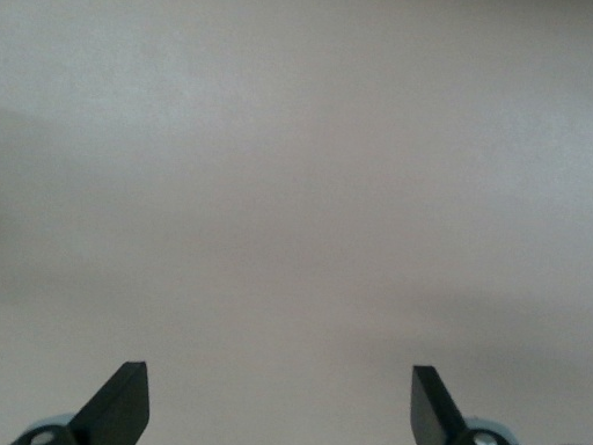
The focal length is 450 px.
> From the camera, how far is the spot at 557,145? [cm] A rough figure will do. Just the number.
54
> How much further away from here is the spot at 549,377 than the spot at 443,394? [cm] A rough figure will do. Just the number.
44
> i need the depth for the spot at 8,86
[cm] A rough figure will do. Just the number.
57
